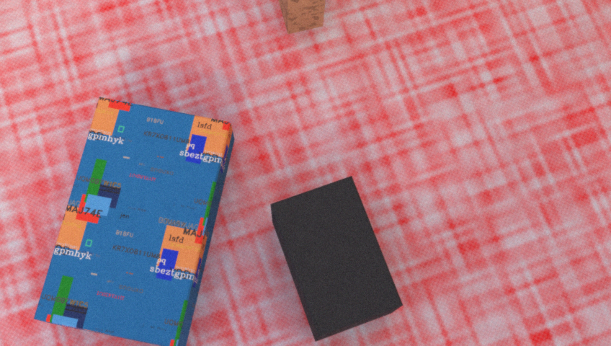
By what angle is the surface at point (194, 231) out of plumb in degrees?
about 90°
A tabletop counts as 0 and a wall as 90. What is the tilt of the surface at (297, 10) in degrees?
about 90°
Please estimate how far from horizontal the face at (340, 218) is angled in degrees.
about 0°
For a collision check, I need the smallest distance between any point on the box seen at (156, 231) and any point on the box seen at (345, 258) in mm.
about 27 mm
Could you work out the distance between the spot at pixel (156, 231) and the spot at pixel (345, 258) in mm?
about 86 mm
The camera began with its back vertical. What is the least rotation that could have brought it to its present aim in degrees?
about 74°
